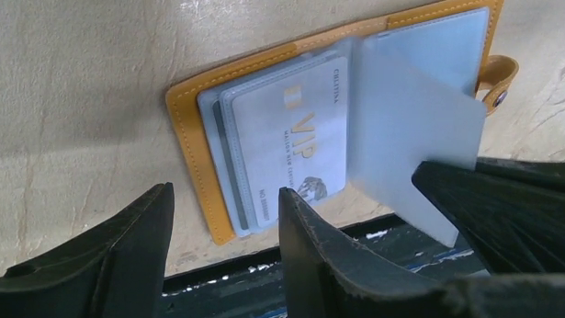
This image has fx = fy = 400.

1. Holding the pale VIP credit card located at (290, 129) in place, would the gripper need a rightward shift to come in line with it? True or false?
True.
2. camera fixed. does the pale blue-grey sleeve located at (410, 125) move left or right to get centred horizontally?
Left.
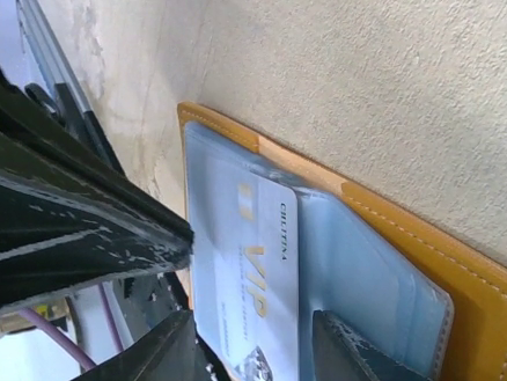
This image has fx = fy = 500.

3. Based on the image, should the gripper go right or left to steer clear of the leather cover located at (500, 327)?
Left.
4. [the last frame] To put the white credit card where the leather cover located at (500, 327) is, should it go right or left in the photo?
Right.
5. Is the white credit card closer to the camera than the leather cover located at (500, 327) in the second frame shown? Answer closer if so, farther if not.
Farther.
